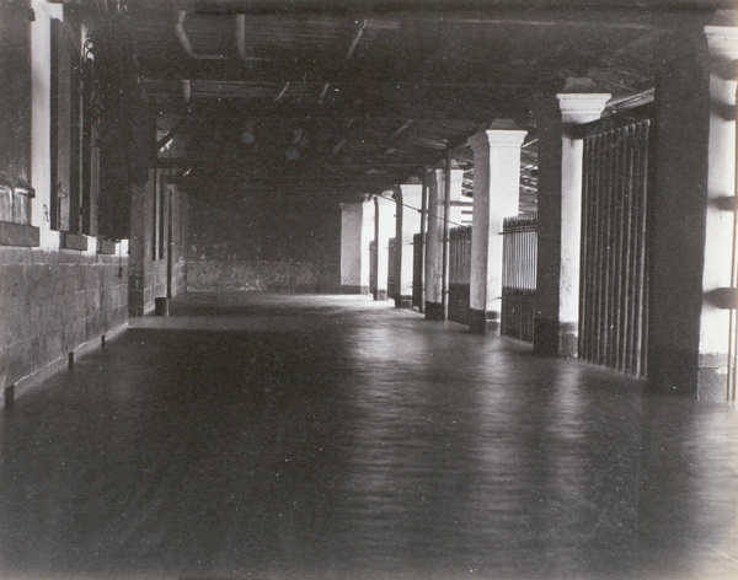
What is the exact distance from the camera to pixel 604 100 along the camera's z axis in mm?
10883

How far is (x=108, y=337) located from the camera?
500 inches

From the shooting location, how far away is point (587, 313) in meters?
10.6

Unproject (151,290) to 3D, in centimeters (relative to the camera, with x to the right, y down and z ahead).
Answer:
(-523, 1, 2016)

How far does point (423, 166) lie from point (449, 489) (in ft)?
53.0

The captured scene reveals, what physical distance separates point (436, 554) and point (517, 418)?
330 cm

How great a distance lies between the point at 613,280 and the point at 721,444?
14.4ft

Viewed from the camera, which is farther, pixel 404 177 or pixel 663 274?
pixel 404 177

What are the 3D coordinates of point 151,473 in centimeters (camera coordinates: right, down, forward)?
(-119, 101, 458)

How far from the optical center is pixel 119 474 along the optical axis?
4539 mm

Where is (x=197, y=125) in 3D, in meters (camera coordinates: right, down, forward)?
(-3.35, -3.21, 16.34)

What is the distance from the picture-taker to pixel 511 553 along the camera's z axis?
3.35 metres

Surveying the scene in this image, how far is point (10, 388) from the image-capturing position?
7012mm

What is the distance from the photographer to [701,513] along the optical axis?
13.1ft

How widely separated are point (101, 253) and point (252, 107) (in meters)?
3.50

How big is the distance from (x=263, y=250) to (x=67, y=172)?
76.9ft

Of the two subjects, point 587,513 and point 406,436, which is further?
point 406,436

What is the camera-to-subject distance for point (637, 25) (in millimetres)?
8133

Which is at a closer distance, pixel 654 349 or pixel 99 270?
pixel 654 349

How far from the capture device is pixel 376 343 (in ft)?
41.4

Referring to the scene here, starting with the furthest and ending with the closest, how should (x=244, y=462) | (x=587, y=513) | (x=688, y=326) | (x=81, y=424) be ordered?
1. (x=688, y=326)
2. (x=81, y=424)
3. (x=244, y=462)
4. (x=587, y=513)

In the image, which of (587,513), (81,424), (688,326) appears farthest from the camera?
(688,326)

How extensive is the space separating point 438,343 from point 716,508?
8796mm
